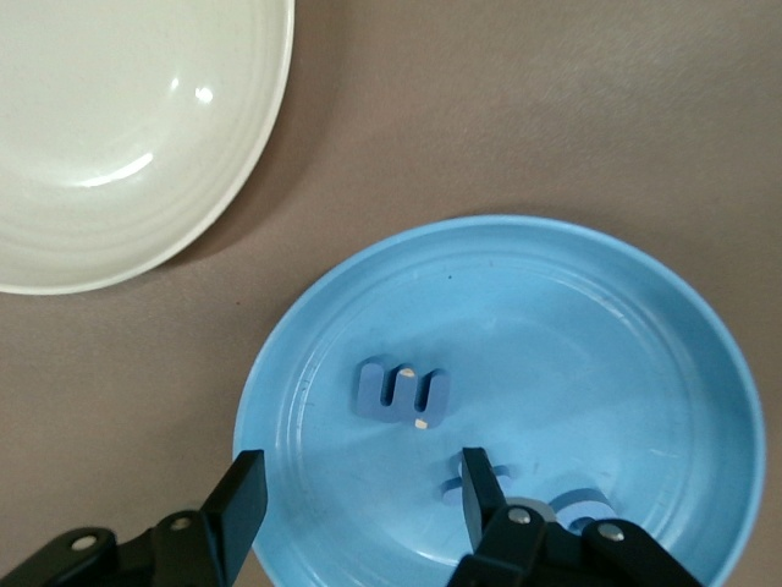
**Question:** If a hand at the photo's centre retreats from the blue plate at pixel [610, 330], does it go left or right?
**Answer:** Left

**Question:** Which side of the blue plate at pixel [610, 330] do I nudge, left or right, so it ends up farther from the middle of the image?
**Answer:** Left

